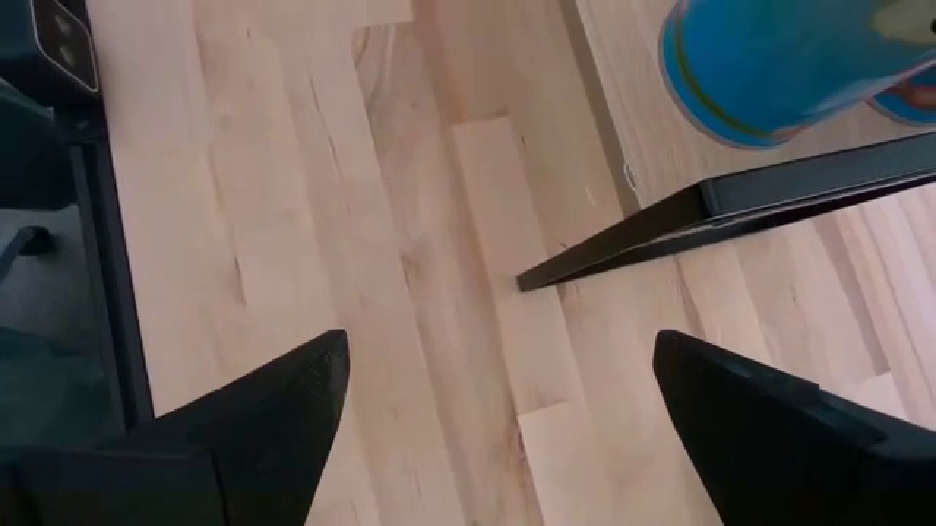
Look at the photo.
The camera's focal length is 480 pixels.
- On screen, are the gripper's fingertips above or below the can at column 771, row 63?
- The gripper's fingertips appear below the can at column 771, row 63 in the picture.
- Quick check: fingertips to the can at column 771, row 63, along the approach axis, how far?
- The can at column 771, row 63 is 5.4 cm ahead.
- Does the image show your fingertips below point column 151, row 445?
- No.
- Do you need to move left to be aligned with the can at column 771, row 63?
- no
